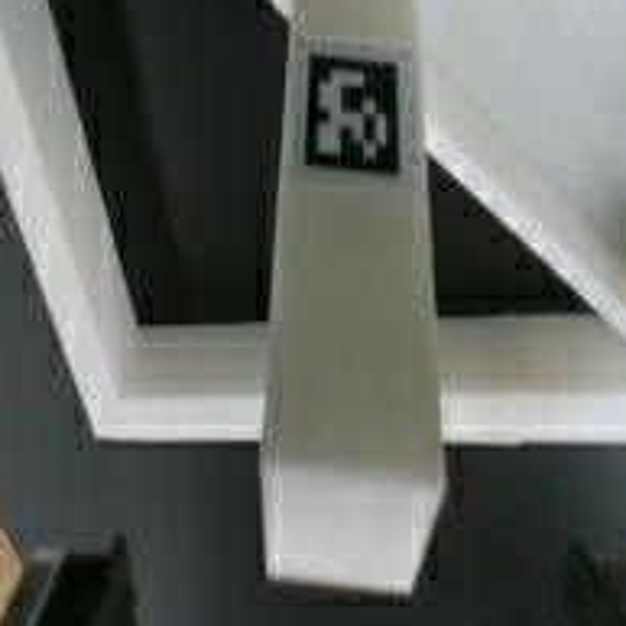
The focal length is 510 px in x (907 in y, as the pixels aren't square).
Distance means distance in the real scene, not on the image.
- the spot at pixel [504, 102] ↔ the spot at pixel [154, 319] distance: 19.1 centimeters
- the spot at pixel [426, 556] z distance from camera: 36.1 centimeters
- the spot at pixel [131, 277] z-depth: 27.6 centimeters
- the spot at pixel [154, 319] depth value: 28.7 centimeters
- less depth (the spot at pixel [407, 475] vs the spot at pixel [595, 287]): the spot at pixel [407, 475]
